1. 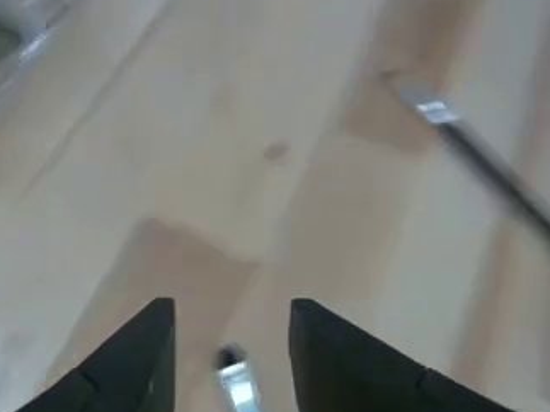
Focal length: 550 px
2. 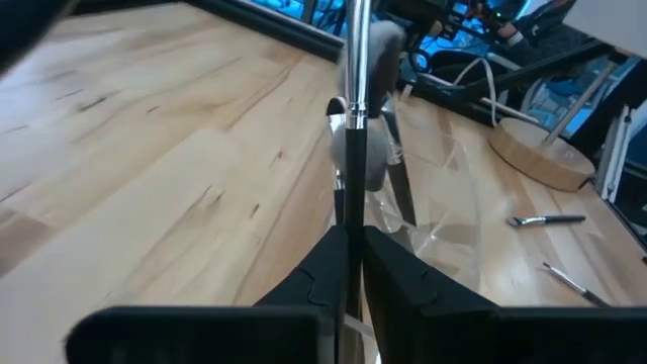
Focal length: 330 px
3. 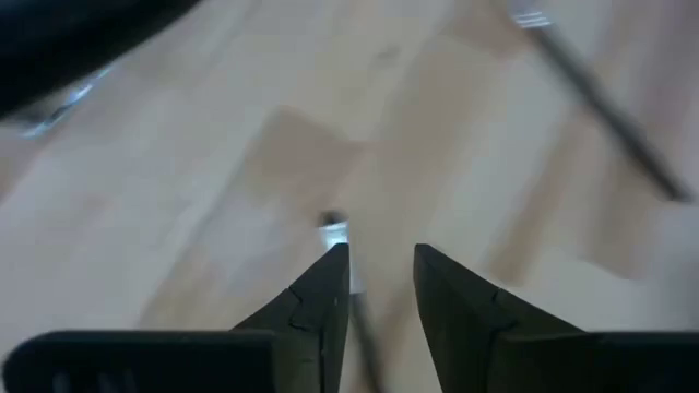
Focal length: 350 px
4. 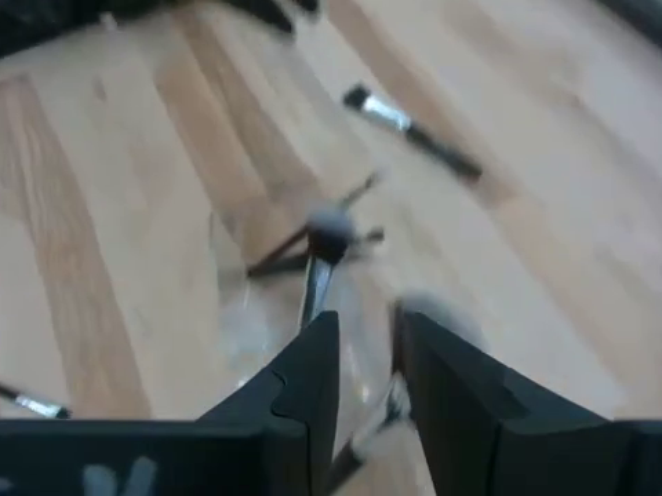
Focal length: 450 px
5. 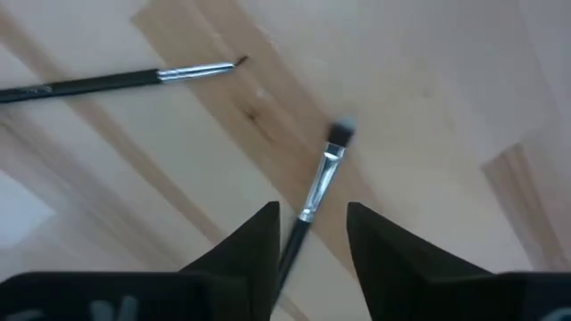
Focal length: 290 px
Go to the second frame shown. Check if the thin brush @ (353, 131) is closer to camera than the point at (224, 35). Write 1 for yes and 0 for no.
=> 1
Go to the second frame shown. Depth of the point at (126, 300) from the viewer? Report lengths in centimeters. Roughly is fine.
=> 16 cm
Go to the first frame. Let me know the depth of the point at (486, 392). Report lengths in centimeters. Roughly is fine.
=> 21 cm
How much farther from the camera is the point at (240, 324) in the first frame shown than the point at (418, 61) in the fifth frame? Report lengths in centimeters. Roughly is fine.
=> 8 cm
